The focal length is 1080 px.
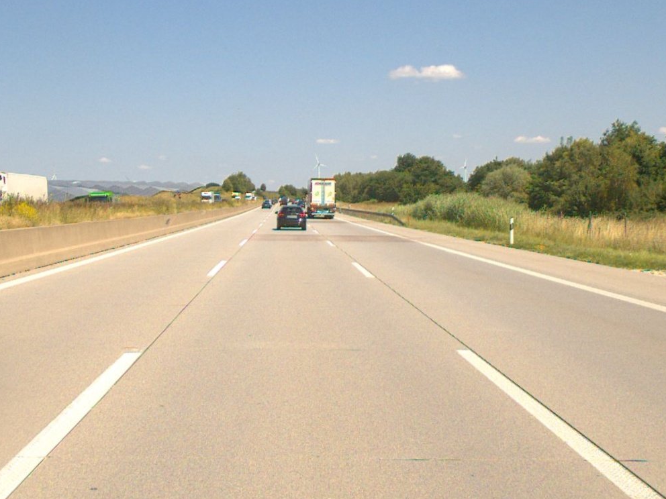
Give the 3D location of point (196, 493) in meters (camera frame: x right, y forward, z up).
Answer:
(-0.73, 5.82, -1.24)

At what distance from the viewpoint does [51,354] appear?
11038 mm

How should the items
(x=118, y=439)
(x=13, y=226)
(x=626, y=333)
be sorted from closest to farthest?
(x=118, y=439)
(x=626, y=333)
(x=13, y=226)

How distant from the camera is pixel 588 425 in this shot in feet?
25.5

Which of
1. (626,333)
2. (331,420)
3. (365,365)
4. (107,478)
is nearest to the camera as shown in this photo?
(107,478)

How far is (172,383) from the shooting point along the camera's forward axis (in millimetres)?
9379

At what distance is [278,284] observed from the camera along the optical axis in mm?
20818

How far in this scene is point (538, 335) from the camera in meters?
13.0

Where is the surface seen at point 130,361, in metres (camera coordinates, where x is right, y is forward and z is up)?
(-1.97, 10.57, -1.04)

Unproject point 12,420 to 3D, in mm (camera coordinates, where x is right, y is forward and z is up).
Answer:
(-2253, 7627, -1146)

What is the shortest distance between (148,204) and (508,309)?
4028 cm

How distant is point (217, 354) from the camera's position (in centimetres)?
1110

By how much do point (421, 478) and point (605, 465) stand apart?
3.84 feet

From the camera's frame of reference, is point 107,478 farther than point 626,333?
No

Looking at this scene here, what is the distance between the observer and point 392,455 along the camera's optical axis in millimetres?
6732

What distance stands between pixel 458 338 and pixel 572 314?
363 centimetres

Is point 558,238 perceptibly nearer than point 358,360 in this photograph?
No

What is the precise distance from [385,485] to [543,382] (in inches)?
156

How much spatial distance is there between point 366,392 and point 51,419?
262 centimetres

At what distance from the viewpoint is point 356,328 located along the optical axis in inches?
540

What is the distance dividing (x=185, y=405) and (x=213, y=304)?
8244 mm

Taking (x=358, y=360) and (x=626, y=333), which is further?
(x=626, y=333)

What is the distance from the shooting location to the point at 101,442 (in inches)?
275
